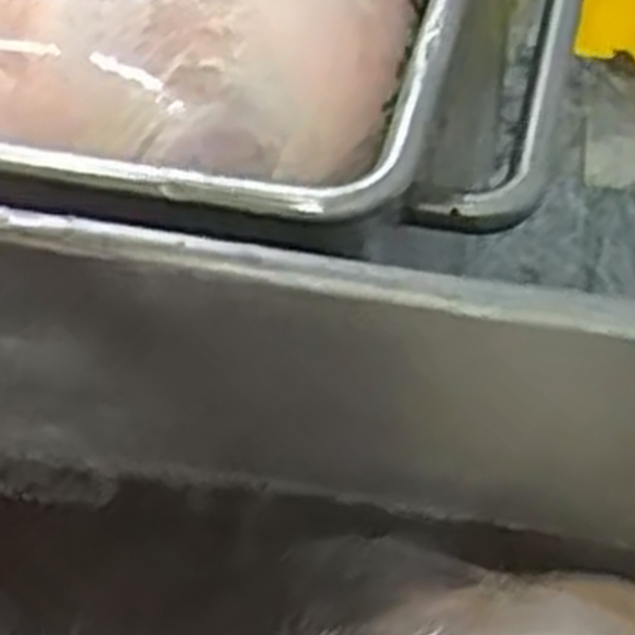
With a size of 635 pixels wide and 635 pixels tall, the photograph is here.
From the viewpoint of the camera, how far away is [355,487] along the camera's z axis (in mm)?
748

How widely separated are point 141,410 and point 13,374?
0.071m

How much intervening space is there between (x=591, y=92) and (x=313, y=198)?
1.247m

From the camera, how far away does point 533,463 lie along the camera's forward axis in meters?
0.700

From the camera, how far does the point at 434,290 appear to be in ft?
2.022

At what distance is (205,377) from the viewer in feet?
2.302

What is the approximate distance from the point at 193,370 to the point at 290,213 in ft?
0.369

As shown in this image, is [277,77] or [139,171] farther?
[277,77]

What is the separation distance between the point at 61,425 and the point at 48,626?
0.653 ft

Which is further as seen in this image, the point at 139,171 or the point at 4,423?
the point at 4,423

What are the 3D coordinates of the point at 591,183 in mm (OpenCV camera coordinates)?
(358, -174, 1668)

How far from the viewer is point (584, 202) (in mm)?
1635

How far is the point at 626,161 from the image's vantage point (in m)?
1.664

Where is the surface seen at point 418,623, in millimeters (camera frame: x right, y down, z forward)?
(53, 159, 682)

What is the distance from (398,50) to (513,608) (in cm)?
33.1

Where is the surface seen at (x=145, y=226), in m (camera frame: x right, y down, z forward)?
(-0.082, -0.044, 0.632)

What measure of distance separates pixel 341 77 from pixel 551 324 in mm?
211

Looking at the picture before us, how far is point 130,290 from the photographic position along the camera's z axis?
0.654m

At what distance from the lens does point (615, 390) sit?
64.0 cm

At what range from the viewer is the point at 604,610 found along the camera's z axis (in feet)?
2.213
